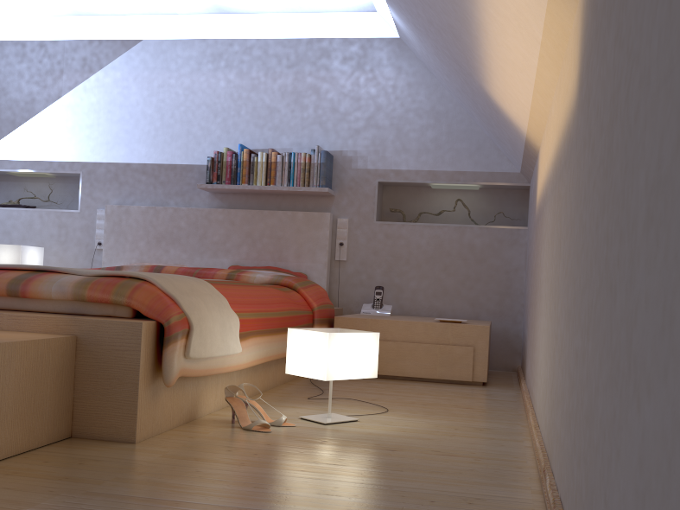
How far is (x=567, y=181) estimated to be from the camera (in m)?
1.98

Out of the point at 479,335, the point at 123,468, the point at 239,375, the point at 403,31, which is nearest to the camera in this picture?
the point at 123,468

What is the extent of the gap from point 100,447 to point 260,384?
1271mm

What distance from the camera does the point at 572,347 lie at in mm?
1597

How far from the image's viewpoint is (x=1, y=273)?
2.54m

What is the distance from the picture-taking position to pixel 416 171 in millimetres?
5174

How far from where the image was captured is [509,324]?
4994 mm

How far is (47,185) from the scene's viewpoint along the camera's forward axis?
6071 millimetres

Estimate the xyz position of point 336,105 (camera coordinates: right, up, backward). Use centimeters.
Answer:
(-2, 102, -532)

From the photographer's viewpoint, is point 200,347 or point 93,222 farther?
point 93,222

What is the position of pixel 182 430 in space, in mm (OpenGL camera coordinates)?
(-513, -571, -2492)

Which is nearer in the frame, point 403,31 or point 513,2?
point 513,2

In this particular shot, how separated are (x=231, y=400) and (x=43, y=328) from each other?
2.21 ft

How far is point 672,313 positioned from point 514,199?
4749 mm

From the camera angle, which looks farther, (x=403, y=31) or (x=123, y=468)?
(x=403, y=31)

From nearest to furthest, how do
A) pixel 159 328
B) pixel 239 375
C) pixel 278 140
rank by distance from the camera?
pixel 159 328 → pixel 239 375 → pixel 278 140

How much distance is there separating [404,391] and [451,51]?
1.74 meters

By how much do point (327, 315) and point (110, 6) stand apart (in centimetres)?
286

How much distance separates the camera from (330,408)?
281 cm

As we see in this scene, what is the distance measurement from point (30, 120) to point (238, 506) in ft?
16.0

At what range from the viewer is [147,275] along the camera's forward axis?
250 centimetres

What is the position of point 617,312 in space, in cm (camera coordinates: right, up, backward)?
(37, -8, -101)

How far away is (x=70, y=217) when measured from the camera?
5687mm
